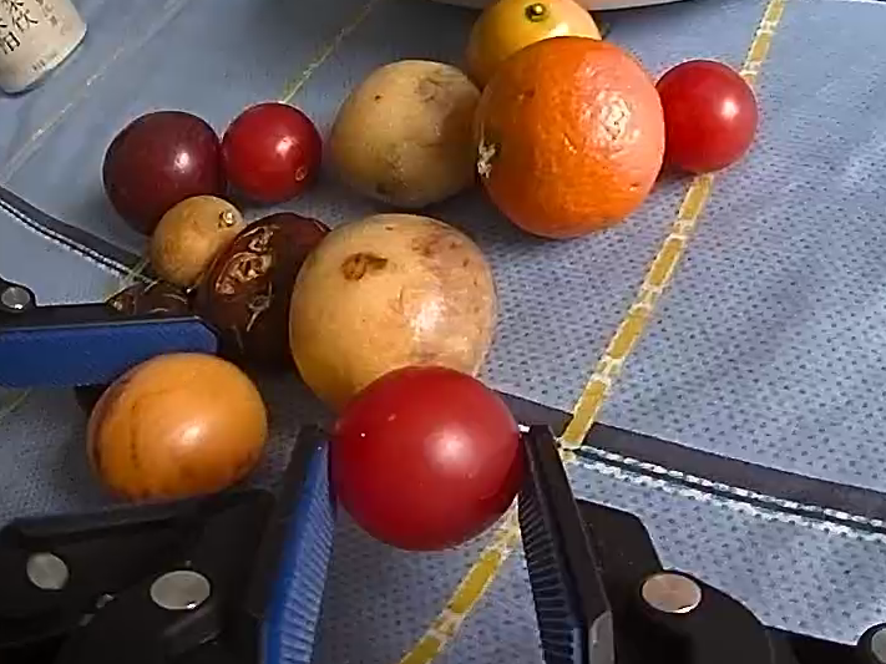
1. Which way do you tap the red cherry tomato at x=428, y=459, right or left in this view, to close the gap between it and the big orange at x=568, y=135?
right
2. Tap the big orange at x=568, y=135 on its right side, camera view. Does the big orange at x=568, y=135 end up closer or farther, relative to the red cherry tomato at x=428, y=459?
closer
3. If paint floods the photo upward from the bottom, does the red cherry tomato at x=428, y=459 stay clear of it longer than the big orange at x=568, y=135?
no
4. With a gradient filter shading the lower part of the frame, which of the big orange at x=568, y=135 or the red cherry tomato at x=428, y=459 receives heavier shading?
the red cherry tomato
